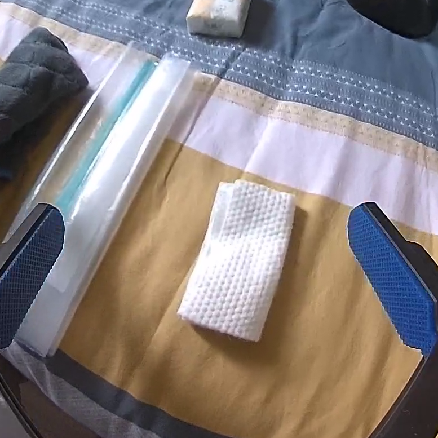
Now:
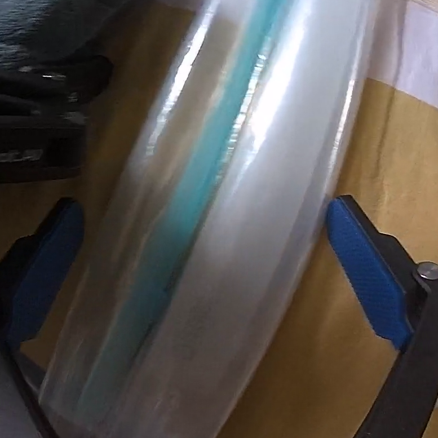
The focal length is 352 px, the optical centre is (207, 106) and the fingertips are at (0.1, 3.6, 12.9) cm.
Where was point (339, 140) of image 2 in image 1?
[133, 172]
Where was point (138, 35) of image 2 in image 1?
[61, 113]
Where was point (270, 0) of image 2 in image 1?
[126, 99]
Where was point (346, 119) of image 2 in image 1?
[140, 161]
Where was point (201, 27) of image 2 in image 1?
[80, 117]
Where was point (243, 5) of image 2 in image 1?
[107, 103]
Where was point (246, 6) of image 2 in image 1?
[108, 104]
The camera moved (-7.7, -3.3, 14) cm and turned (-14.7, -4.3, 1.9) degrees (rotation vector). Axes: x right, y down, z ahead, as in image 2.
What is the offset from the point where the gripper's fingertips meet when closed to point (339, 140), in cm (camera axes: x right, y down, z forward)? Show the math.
Same point in image 1: (133, 172)
Lens distortion: small
With the camera's turn undone = (133, 172) rotated by (14.7, 4.3, -1.9) degrees = (162, 83)
Disparity in x = 162 - 339 = -177 px
Pixels from centre = 162 - 207 = -45 px
Depth = (focal length × move right - pixels from centre × move ahead) / disparity = (352 × (-7.7) - (-45) × 14) / (-177) = (-2710.4 - (-630)) / (-177) = -2080.4 / (-177) = 11.8 cm
Right of the camera ≈ 4.7 cm
Down from the camera ≈ 1.2 cm
From the fingertips = (right, down, depth) - fingertips = (4.7, 1.2, 11.8) - (0.1, 3.6, 12.9) = (4.6, -2.4, -1.1) cm
Between the fingers? no
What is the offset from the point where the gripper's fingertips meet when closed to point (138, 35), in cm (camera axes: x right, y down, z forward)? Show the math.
Same point in image 1: (61, 113)
Lens distortion: too large to triangulate
Depth ≈ 15.0 cm
Right of the camera = (x - centre x) × depth / focal length = (138 - 207) × 15.0 / 352 = -2.9 cm
Down from the camera = (y - centre y) × depth / focal length = (35 - 106) × 15.0 / 352 = -3.0 cm
From the fingertips = (right, down, depth) - fingertips = (-2.9, -3.0, 15.0) - (0.1, 3.6, 12.9) = (-3.0, -6.6, 2.1) cm
Between the fingers? no
